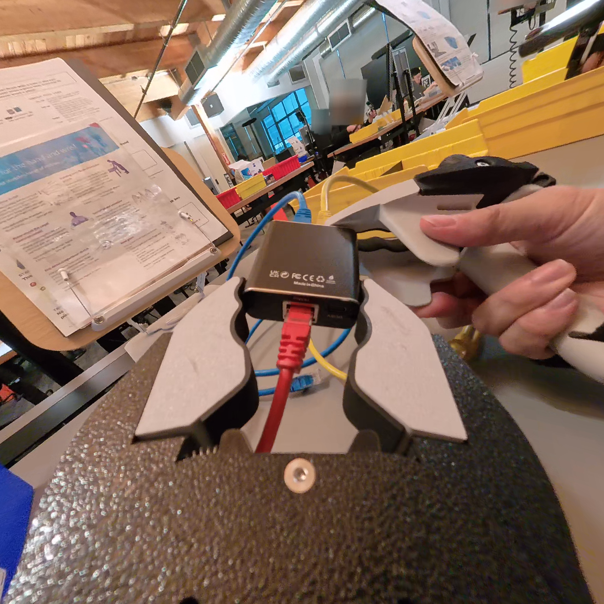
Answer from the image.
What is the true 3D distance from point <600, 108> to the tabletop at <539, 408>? 558 millimetres
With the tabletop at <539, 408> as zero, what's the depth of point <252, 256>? 554 millimetres
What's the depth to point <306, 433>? 202 millimetres
